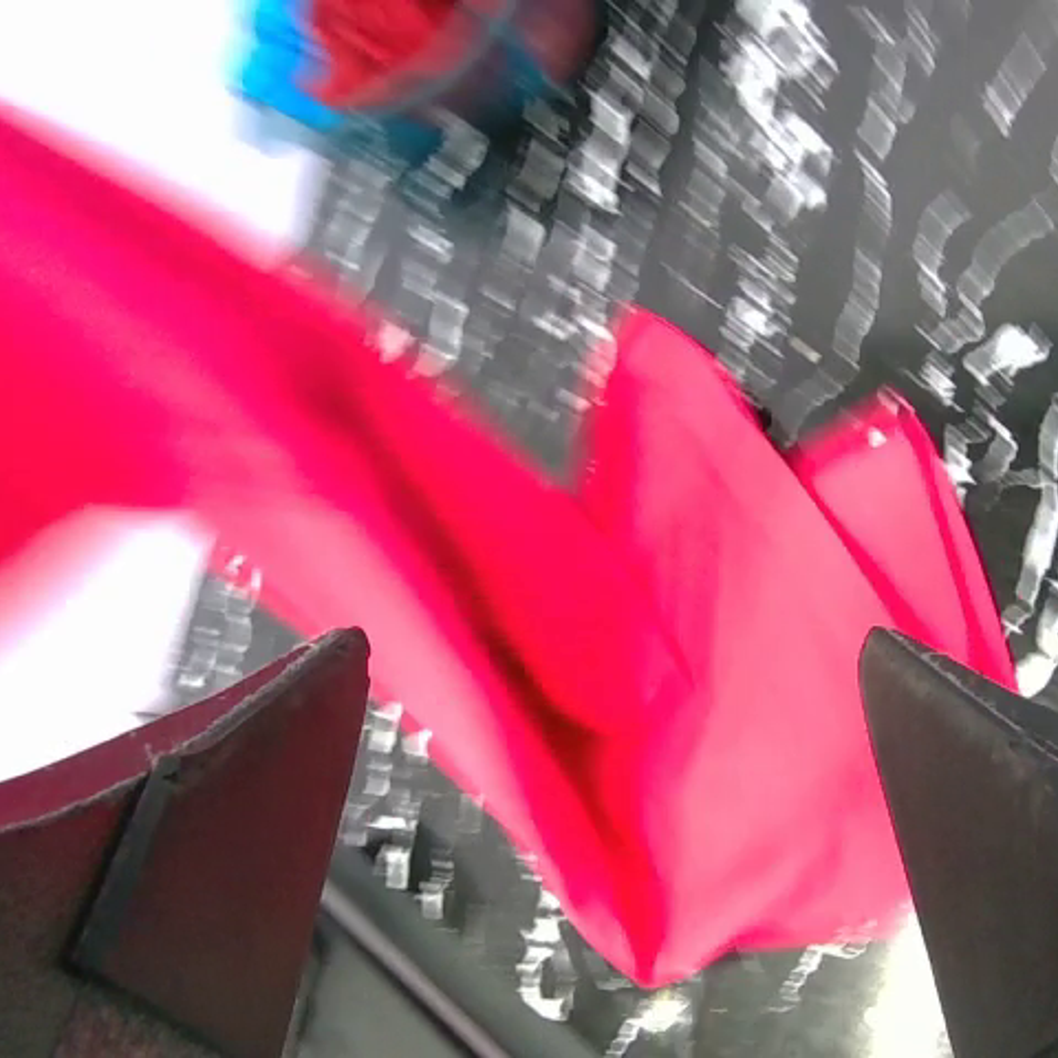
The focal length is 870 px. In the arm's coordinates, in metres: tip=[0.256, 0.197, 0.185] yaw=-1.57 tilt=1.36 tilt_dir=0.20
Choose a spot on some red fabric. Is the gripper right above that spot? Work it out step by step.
Red fabric: pixel (624, 651)
Spot straight below the gripper: (997, 756)
Offset right in the picture ≈ -0.137 m
Offset up in the picture ≈ 0.058 m
Picture right, in the arm's axes = (cos(yaw), sin(yaw)) = (cos(-1.57), sin(-1.57)) = (0.001, -1.000)
Picture up, in the arm's axes = (-sin(yaw), cos(yaw)) = (1.000, 0.001)
Move = offset right * picture right + offset up * picture up = -0.137 * (0.001, -1.000) + 0.058 * (1.000, 0.001) = (0.058, 0.137) m
New position = tip + move = (0.256, 0.197) + (0.058, 0.137) = (0.314, 0.334) m
Distance to move = sqrt(0.058^2 + 0.137^2) = 0.149 m
Lined up (within 0.02 m)? 0.149 >= 0.02, so no
